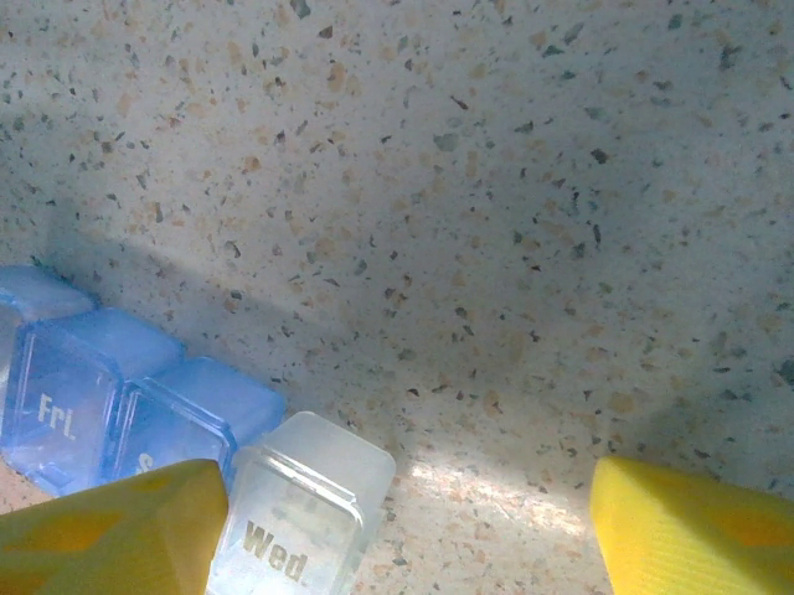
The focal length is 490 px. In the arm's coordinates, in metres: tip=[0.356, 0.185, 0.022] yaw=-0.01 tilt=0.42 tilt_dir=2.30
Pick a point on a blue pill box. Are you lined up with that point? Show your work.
Blue pill box: at (76, 362)
Where the gripper would land: (422, 453)
Error right in the image ≈ -0.072 m
Error up in the image ≈ 0.020 m
Image right, in the arm's axes = (cos(yaw), sin(yaw)) = (cos(-0.01), sin(-0.01)) = (1.000, -0.010)
Image up, in the arm's axes = (-sin(yaw), cos(yaw)) = (0.010, 1.000)
Move = error right · image right + error up · image up = -0.072 · (1.000, -0.010) + 0.020 · (0.010, 1.000) = (-0.072, 0.021) m
Goal = tip + move = (0.356, 0.185) + (-0.072, 0.021) = (0.284, 0.206) m
Distance to move = √((-0.072)² + 0.021²) = 0.075 m
Lined up (within 0.02 m)? 0.075 ≥ 0.02, so no
